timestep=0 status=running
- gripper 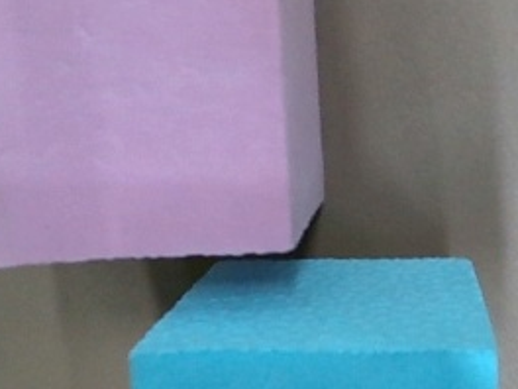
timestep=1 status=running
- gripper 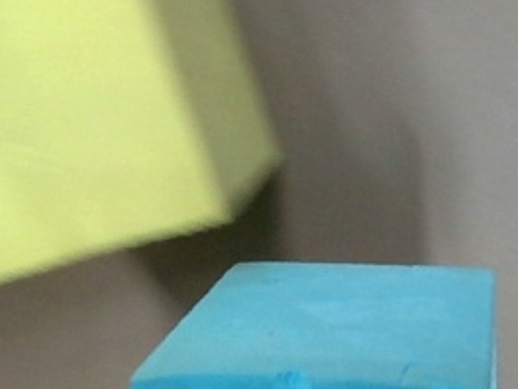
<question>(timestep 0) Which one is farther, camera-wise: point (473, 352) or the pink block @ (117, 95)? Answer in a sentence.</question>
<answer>The pink block @ (117, 95) is further away.</answer>
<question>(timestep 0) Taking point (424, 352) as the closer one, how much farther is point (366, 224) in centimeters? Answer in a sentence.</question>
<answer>Depth difference is 7.5 centimetres.</answer>
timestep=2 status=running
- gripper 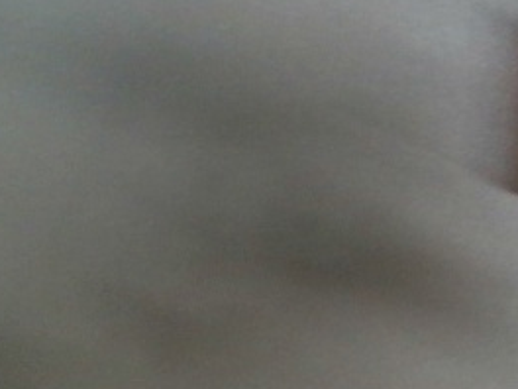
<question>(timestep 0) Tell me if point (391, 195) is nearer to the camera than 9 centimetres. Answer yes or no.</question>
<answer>No.</answer>
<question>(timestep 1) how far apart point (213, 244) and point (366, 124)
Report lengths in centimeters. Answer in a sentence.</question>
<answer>My estimate is 5.6 centimetres.</answer>
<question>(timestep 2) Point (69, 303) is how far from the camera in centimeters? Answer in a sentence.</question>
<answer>It's 29.3 centimetres away.</answer>
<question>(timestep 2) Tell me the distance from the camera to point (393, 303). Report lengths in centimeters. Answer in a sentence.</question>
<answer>I'd estimate 26.7 centimetres.</answer>
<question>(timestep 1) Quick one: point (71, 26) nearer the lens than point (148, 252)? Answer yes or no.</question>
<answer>Yes.</answer>
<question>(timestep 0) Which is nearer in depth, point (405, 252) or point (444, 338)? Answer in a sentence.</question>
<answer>Point (444, 338) is in front.</answer>
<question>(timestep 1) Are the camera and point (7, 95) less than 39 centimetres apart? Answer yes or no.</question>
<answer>Yes.</answer>
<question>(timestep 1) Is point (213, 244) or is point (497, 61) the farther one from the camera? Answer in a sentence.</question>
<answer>The farther one is point (213, 244).</answer>
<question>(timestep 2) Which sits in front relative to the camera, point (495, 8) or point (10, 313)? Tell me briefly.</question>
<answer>point (495, 8)</answer>
